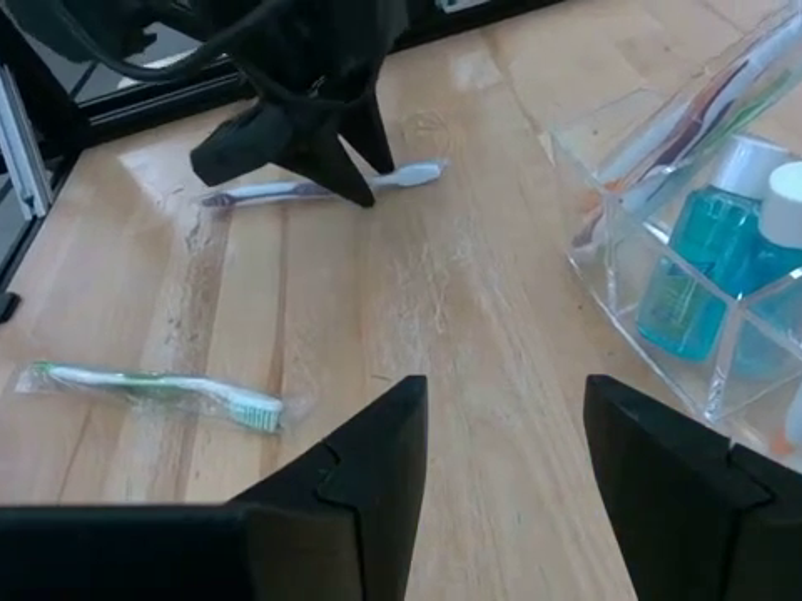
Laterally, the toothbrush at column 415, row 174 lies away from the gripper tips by 38 mm to the left.
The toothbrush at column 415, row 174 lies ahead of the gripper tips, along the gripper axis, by 292 mm.
